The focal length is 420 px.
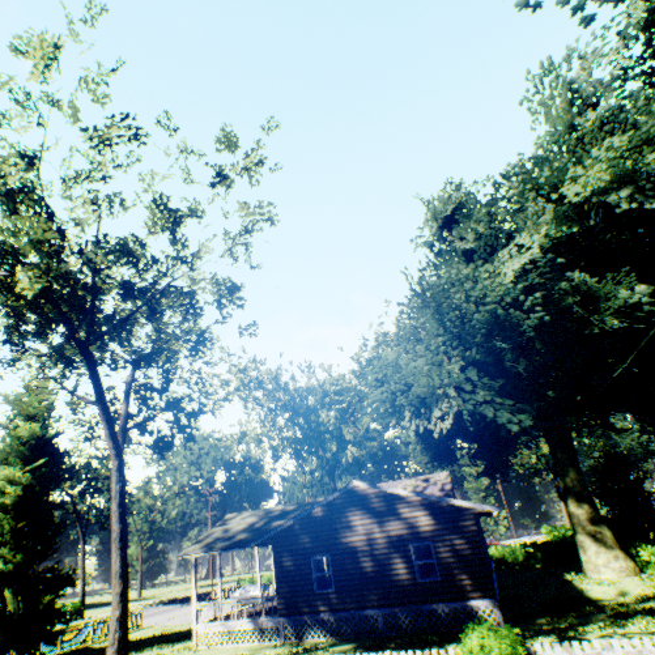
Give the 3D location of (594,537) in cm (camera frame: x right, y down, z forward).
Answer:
(1517, 1214, 2416)

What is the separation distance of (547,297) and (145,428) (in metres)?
20.6

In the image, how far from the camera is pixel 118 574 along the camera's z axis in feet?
48.4

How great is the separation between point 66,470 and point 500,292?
29057 mm

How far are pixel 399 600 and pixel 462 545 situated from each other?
3.79 m

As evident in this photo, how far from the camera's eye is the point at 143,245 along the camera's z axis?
1688 cm

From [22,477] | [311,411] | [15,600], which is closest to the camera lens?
[15,600]

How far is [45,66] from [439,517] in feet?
75.6

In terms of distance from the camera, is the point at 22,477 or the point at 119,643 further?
the point at 22,477

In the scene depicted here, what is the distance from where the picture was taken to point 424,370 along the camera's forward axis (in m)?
25.8

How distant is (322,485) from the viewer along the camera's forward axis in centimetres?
4281

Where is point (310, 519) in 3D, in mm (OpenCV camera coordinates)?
(-918, 10060, 21134)

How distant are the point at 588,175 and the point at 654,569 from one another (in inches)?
789

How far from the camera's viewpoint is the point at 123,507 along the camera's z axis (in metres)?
15.9

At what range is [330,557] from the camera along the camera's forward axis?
2007 centimetres

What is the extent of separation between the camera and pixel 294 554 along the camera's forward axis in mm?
20639

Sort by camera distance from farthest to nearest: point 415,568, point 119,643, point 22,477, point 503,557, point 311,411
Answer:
1. point 311,411
2. point 503,557
3. point 22,477
4. point 415,568
5. point 119,643

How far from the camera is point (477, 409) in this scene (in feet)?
86.5

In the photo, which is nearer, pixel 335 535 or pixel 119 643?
pixel 119 643

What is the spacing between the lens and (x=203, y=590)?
60.6 metres

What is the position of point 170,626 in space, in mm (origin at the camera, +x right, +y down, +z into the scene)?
(-11565, 22112, 28837)

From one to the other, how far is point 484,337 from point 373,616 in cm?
1484

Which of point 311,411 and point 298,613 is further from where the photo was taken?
point 311,411
